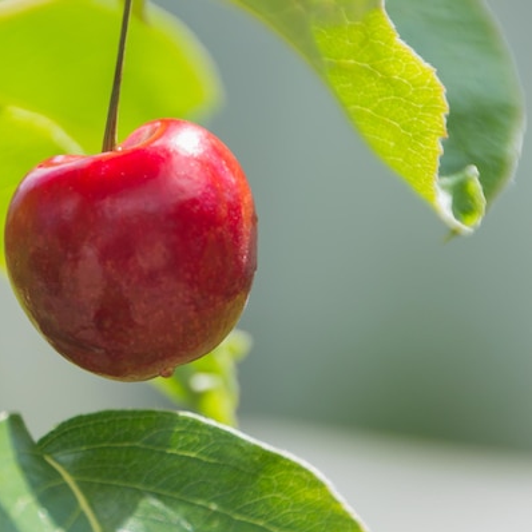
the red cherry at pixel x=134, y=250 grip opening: 23 mm
